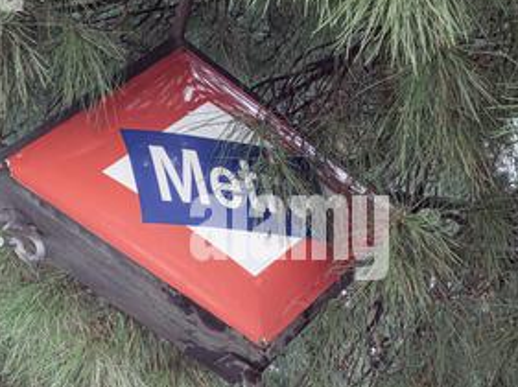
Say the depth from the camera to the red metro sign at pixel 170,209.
445.4 cm.
